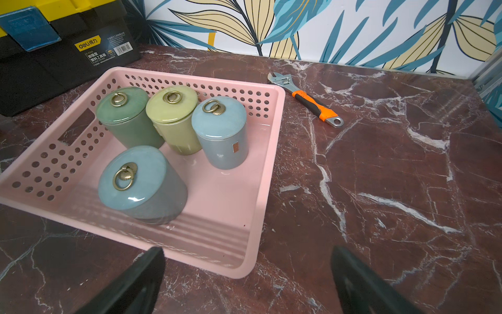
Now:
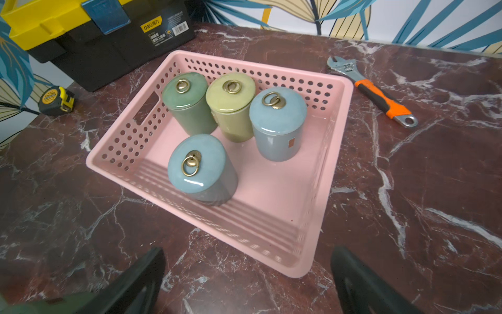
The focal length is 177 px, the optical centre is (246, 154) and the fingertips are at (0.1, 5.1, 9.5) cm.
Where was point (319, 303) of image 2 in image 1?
[276, 305]
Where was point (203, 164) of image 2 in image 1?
[139, 176]
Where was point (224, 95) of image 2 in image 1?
[165, 105]
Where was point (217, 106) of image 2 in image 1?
[157, 117]
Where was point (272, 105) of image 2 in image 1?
[212, 111]
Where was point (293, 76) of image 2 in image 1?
[234, 87]
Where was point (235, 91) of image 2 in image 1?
[176, 101]
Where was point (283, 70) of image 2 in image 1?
[224, 82]
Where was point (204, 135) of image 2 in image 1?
[143, 147]
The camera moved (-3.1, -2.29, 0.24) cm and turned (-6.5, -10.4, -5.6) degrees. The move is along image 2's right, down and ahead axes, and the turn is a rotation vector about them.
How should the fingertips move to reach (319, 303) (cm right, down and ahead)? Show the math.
Match in image 1: (276, 305)
Lens distortion: small
With the camera's turn undone = (276, 305) rotated by (6.5, 10.4, 5.6) degrees = (293, 282)
Disparity in x = 293 - 319 = -26 px
Pixels from centre = 293 - 246 = 47 px
Depth = (focal length × move right - pixels from centre × move ahead) / disparity = (177 × (-3.1) - 47 × 0.24) / (-26) = (-548.7 - 11.28) / (-26) = -559.98 / (-26) = 21.5 cm
Right of the camera ≈ 9.0 cm
Down from the camera ≈ 16.9 cm
From the fingertips = (right, down, depth) - fingertips = (9.0, 16.9, 21.5) - (0.1, 5.1, 9.5) = (8.9, 11.8, 12.0) cm
Would closing now pinch that exact spot? no
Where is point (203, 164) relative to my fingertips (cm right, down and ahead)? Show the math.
Match in image 1: (139, 176)
Lens distortion: small
With the camera's turn undone = (139, 176) rotated by (6.5, 10.4, 5.6) degrees = (179, 147)
Disparity in x = 179 - 203 = -24 px
Pixels from centre = 179 - 246 = -67 px
Depth = (focal length × move right - pixels from centre × move ahead) / disparity = (177 × (-3.1) - (-67) × 0.24) / (-24) = (-548.7 - (-16.08)) / (-24) = -532.62 / (-24) = 22.2 cm
Right of the camera = (x - centre x) × depth / focal length = (203 - 246) × 22.2 / 177 = -5.4 cm
Down from the camera = (y - centre y) × depth / focal length = (164 - 154) × 22.2 / 177 = 1.3 cm
From the fingertips = (right, down, depth) - fingertips = (-5.4, 1.3, 22.2) - (0.1, 5.1, 9.5) = (-5.5, -3.8, 12.7) cm
Would closing now pinch that exact spot? no
